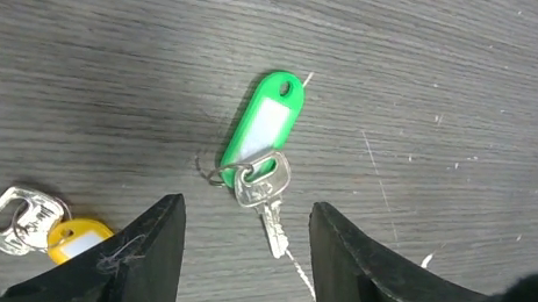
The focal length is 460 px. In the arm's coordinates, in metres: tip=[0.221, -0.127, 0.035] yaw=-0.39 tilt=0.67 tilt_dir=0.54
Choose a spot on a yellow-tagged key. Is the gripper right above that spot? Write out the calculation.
Yellow-tagged key: pixel (72, 237)
Going straight down, the gripper lands at: (216, 177)
Offset right in the picture ~ -0.053 m
Offset up in the picture ~ -0.011 m
Picture right, in the arm's axes = (cos(yaw), sin(yaw)) = (cos(-0.39), sin(-0.39)) = (0.925, -0.380)
Picture up, in the arm's axes = (-sin(yaw), cos(yaw)) = (0.380, 0.925)
Move = offset right * picture right + offset up * picture up = -0.053 * (0.925, -0.380) + (-0.011) * (0.380, 0.925) = (-0.053, 0.010) m
New position = tip + move = (0.221, -0.127) + (-0.053, 0.010) = (0.168, -0.117) m
Distance to move = sqrt((-0.053)**2 + 0.010**2) = 0.054 m
Lined up (within 0.02 m)? 0.054 >= 0.02, so no
